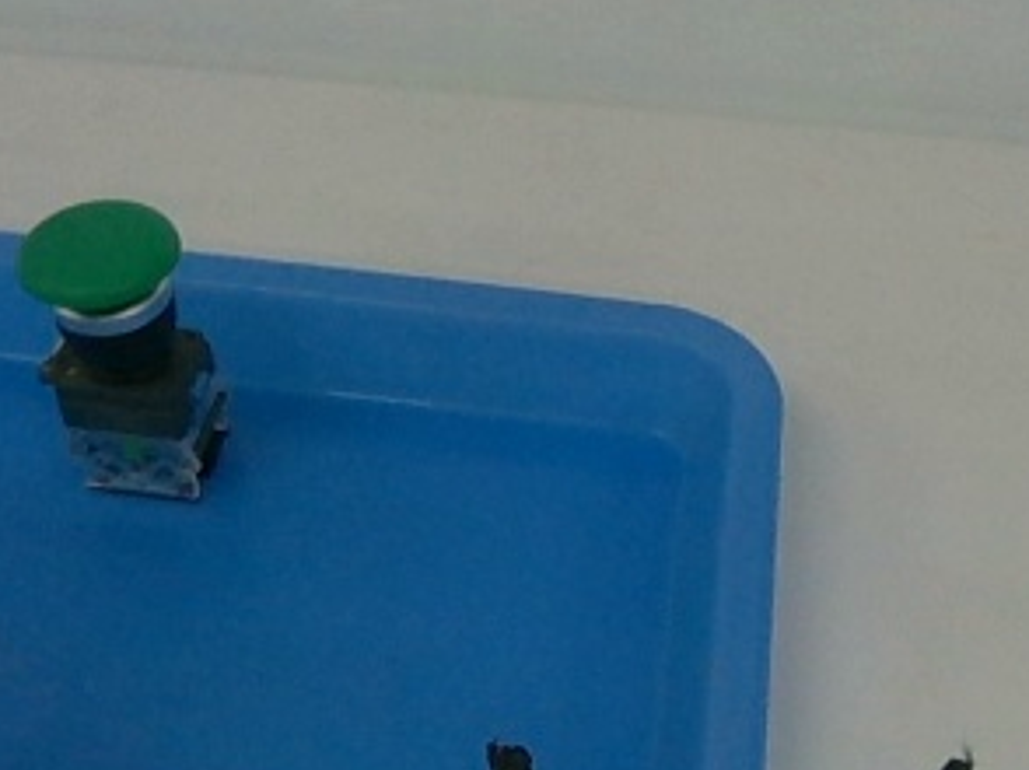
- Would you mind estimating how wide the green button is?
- Approximately 37mm.
